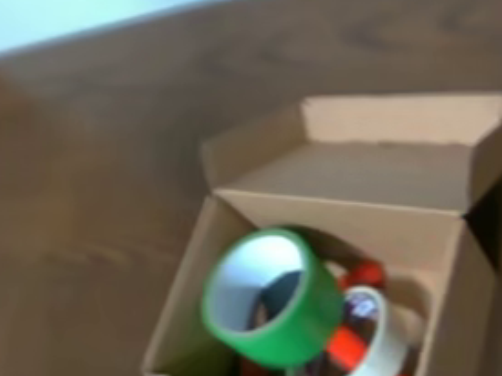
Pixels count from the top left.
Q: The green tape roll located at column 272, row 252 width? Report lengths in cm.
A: approx. 9.3 cm
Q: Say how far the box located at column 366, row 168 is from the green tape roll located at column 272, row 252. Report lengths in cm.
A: approx. 9.2 cm
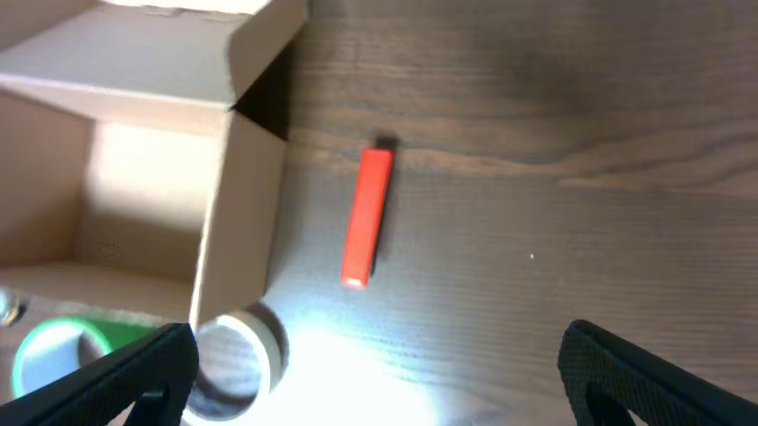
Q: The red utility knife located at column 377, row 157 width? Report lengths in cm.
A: approx. 2.1 cm
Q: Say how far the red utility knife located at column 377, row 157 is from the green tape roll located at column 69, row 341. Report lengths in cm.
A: approx. 30.8 cm
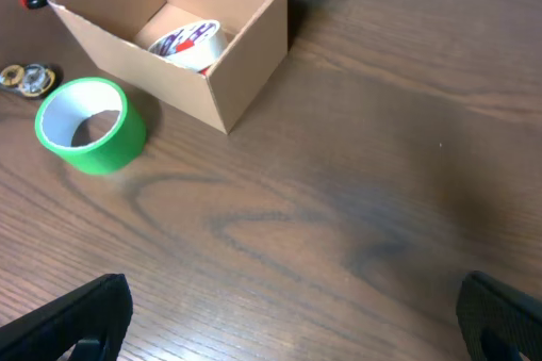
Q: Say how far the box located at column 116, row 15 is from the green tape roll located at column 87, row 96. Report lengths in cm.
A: approx. 10.7 cm
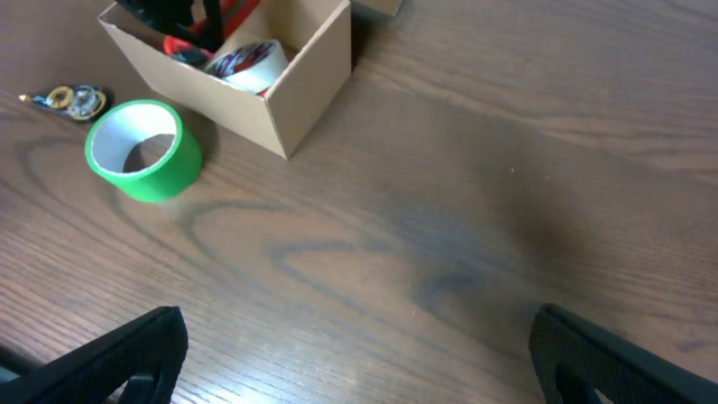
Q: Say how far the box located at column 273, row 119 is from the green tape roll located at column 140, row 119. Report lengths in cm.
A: approx. 15.5 cm
